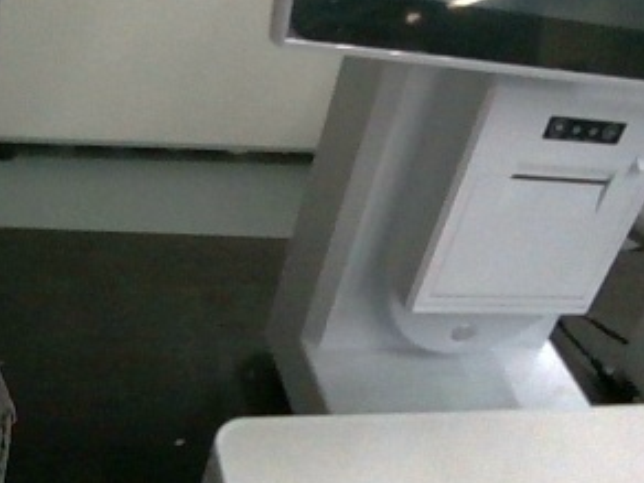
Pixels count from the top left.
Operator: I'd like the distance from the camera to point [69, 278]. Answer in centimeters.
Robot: It's 65.0 centimeters away.
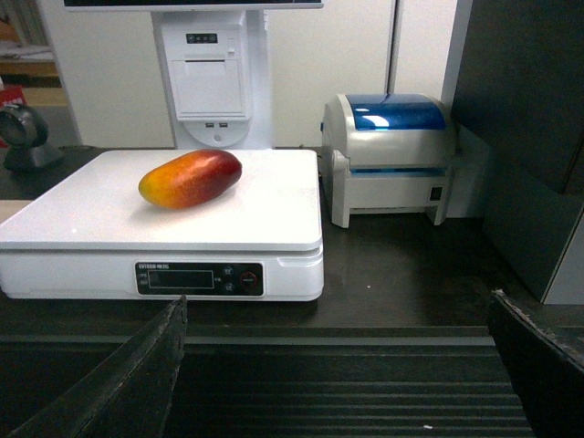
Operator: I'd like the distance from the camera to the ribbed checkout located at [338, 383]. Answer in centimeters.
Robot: It's 41.9 centimeters away.
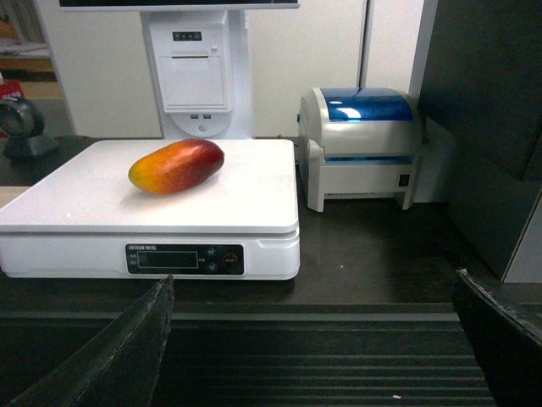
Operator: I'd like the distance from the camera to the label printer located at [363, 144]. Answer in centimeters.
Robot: It's 50.2 centimeters away.
